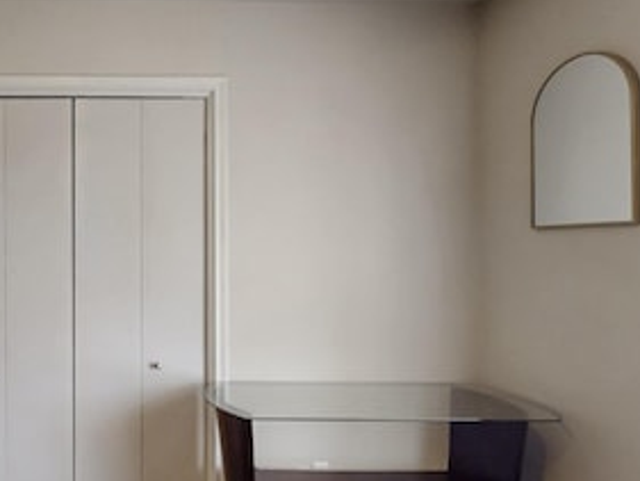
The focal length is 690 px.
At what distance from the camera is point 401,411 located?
263 cm

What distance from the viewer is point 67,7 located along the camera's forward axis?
110 inches

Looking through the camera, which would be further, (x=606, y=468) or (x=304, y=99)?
(x=304, y=99)

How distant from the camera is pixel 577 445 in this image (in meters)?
2.59

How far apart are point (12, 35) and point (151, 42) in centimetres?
59

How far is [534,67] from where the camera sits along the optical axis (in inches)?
112

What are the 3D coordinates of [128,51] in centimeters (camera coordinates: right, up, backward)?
(-82, 80, -285)

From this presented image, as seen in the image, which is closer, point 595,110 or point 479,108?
point 595,110

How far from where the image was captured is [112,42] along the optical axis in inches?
112

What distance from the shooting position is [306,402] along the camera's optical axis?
267cm

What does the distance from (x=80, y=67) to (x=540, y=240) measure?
1.97 metres

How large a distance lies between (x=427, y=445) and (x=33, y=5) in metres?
2.53

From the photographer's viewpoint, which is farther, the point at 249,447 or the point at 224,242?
the point at 224,242

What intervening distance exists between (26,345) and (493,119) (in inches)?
86.4

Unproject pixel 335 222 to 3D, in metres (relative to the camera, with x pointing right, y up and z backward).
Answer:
(0.05, 0.08, -3.04)

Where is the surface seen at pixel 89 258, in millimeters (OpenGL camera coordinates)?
(-984, -78, -2825)

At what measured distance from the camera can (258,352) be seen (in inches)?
116

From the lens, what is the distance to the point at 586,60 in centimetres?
253

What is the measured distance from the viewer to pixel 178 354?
2.90m

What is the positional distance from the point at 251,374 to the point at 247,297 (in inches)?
13.1

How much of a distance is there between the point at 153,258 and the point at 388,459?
1.33 meters
